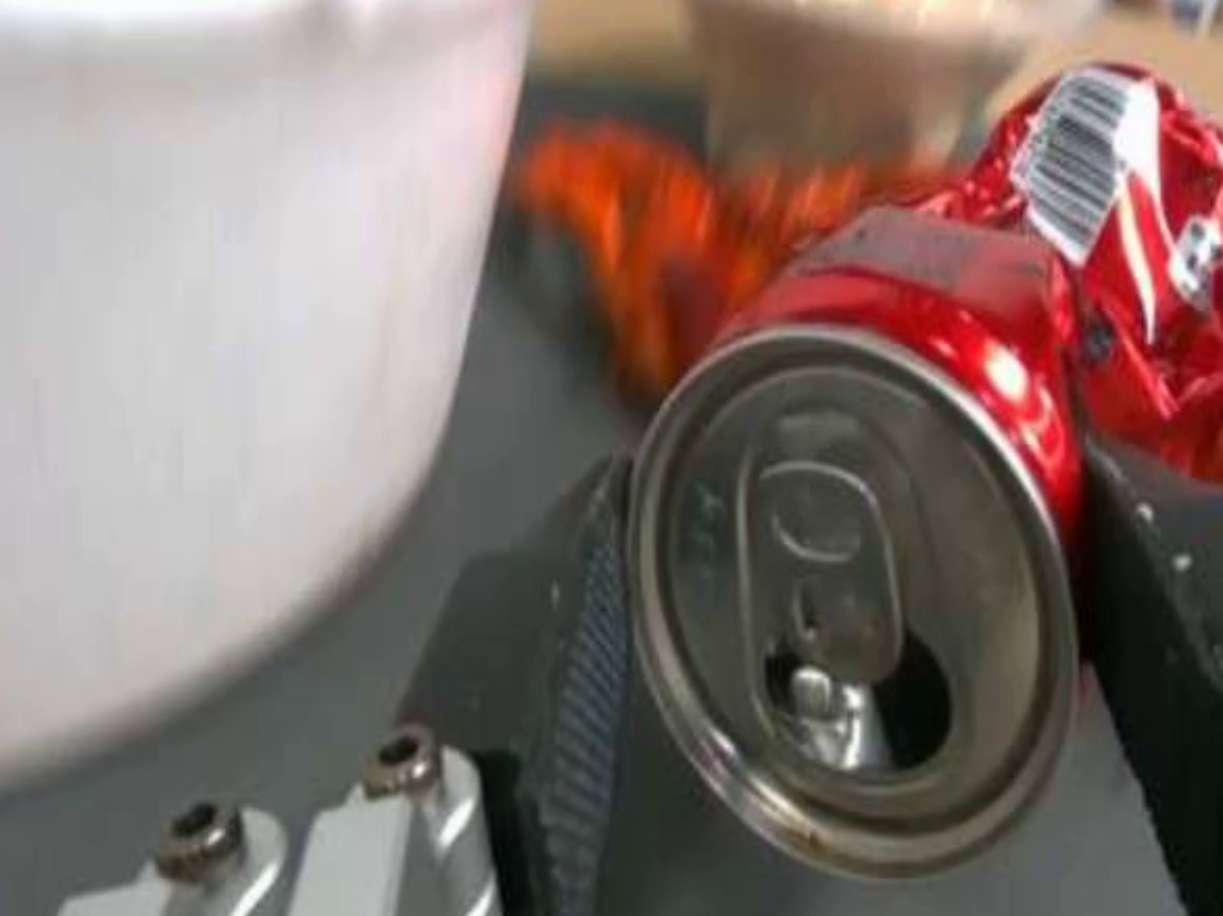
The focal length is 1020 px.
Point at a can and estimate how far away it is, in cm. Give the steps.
Position in the image: (860, 472)
Endpoints: (631, 540), (1067, 545)
Size in pixels = √((1067 - 631)² + (545 - 540)²) = 436 px
Real size ≈ 5.0 cm
Distance from the camera = focal length × real size / size in pixels = 1020 × 5.0 / 436 = 11.7 cm
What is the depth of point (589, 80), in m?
0.38
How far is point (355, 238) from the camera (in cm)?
12.9
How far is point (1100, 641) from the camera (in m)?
0.11
